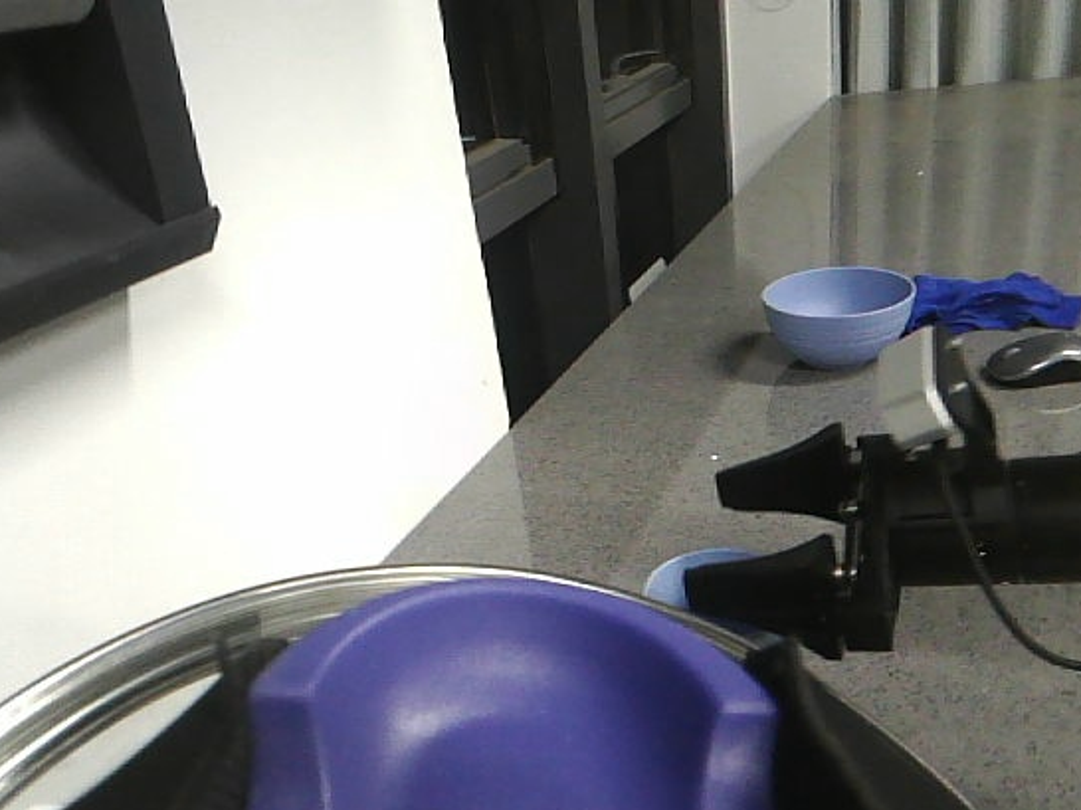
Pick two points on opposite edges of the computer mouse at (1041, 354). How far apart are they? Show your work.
Real size ~ 4.5 cm
Opposite edges: (1039, 335), (1045, 384)
Size in pixels = sqrt((1045 - 1039)**2 + (384 - 335)**2) = 49 px
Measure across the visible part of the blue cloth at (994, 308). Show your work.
Real size ~ 4.9 cm
Opposite edges: (993, 281), (995, 328)
Size in pixels = sqrt((995 - 993)**2 + (328 - 281)**2) = 47 px
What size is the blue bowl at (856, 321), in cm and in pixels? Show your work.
Real size ~ 12.6 cm
Opposite edges: (767, 316), (907, 316)
Size in pixels = 907 - 767 = 140 px
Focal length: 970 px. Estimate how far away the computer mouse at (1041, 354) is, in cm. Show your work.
Depth = focal length * real size / size in pixels = 970 * 4.5 / 49 = 89.1 cm
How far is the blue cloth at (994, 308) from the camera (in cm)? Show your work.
Depth = focal length * real size / size in pixels = 970 * 4.9 / 47 = 101.1 cm
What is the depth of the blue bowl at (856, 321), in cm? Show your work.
Depth = focal length * real size / size in pixels = 970 * 12.6 / 140 = 87.3 cm
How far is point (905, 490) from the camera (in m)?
0.412
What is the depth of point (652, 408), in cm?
93.7
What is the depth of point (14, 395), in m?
0.488
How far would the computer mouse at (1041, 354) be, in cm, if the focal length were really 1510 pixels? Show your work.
Depth = focal length * real size / size in pixels = 1510 * 4.5 / 49 = 138.7 cm
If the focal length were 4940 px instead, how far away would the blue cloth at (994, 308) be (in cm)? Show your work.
Depth = focal length * real size / size in pixels = 4940 * 4.9 / 47 = 515.0 cm
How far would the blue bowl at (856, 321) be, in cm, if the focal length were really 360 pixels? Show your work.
Depth = focal length * real size / size in pixels = 360 * 12.6 / 140 = 32.4 cm
